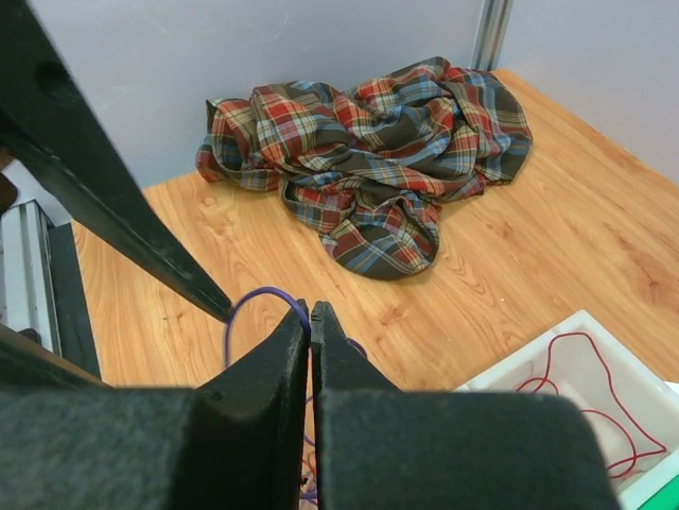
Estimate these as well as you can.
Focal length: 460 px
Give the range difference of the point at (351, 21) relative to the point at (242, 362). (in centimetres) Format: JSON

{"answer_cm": 53.2}

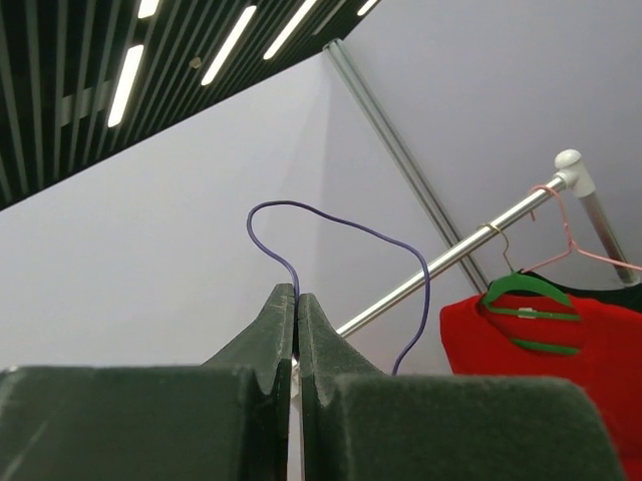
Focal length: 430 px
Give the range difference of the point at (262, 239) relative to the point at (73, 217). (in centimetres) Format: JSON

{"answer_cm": 15.6}

